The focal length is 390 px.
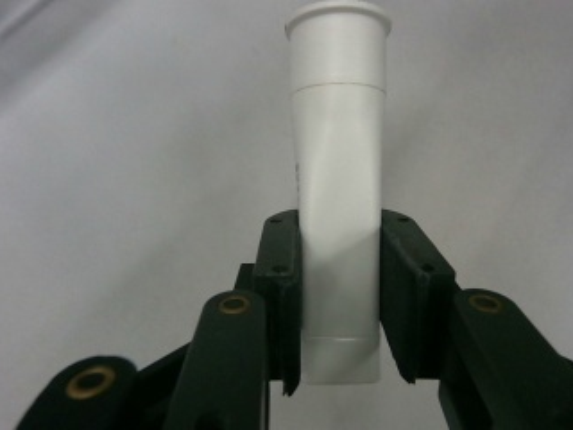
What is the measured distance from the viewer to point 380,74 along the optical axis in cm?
7.9

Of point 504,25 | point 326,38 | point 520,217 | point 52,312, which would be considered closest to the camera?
point 326,38

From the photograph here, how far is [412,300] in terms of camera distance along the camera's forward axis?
0.228 ft

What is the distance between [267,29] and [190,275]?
120 mm

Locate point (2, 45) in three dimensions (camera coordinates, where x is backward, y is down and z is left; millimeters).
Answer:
(-172, -73, 122)

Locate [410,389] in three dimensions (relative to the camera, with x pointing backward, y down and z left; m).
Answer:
(-0.139, 0.064, -0.045)

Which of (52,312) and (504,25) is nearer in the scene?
(52,312)

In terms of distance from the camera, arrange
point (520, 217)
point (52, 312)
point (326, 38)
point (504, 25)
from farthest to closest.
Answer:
point (504, 25) → point (520, 217) → point (52, 312) → point (326, 38)

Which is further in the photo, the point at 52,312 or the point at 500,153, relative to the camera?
the point at 500,153

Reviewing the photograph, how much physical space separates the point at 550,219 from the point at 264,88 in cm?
13.9

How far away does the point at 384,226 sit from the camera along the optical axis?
0.272 ft

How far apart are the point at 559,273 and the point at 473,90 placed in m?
0.091

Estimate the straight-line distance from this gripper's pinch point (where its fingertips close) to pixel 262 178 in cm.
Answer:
5.9

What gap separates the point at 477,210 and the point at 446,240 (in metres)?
0.021

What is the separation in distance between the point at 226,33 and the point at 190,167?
2.75 inches

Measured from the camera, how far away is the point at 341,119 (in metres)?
0.076

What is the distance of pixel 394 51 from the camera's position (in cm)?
18.6

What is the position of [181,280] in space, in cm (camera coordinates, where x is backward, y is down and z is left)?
(-14.7, 2.4, 3.9)

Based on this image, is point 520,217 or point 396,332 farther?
point 520,217

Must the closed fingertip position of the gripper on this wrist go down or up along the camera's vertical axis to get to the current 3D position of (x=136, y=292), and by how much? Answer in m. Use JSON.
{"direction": "down", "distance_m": 0.021}

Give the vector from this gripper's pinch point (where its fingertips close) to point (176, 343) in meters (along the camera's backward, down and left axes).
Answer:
(-0.027, 0.038, 0.054)

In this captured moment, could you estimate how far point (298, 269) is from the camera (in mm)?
74

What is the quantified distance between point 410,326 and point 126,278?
0.111 meters

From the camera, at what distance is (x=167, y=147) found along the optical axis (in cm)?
16.3

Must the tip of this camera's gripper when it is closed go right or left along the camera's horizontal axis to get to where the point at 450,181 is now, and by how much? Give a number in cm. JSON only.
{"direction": "right", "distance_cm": 5.7}

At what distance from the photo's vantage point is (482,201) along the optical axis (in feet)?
0.540

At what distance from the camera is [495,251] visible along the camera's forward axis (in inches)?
6.22
